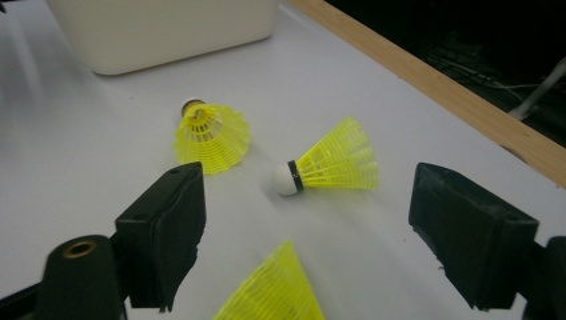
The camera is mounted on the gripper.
Can you estimate how wide the yellow shuttlecock at column 212, row 131 actually is? Answer in inches. Answer: 2.4 inches
Can you tell how far the yellow shuttlecock at column 212, row 131 is from the camera? Answer in inches. Answer: 10.2 inches
